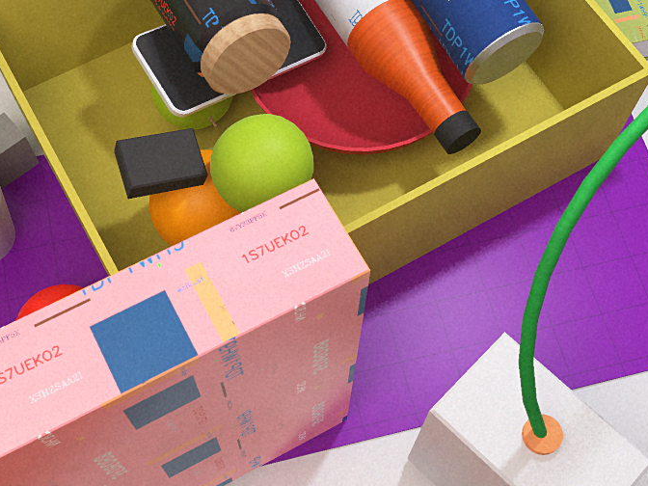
straight-line distance the block near [160, 163] to the bottle near [403, 62] (m) ... 0.196
shallower of the block near [160, 163] and the spot at [224, 110] ... block near [160, 163]
depth to the bottle near [403, 62] (m) ... 0.704
the spot at [590, 227] distance to camera (m) ... 0.759
